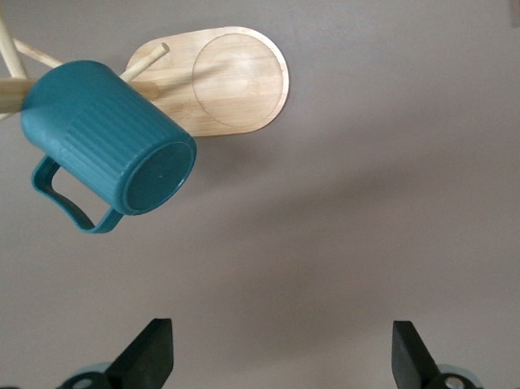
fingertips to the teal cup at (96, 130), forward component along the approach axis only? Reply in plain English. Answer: Measured along the approach axis, the fingertips are short of the teal cup at (96, 130) by 10.5 centimeters.
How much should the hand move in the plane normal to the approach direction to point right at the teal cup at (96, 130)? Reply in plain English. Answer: The sideways and vertical offset from the gripper's axis to the teal cup at (96, 130) is 13.8 centimeters left and 9.3 centimeters up.
